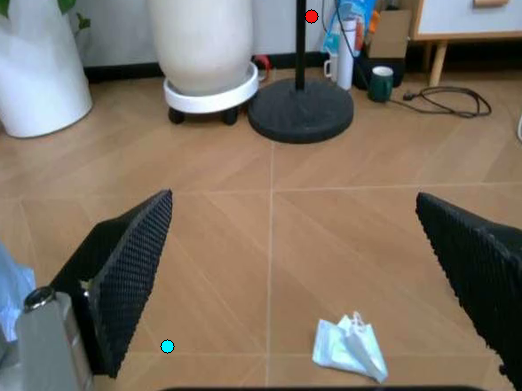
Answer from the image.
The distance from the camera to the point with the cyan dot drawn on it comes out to 22.1 inches.
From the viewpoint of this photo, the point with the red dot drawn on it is 56.1 inches away.
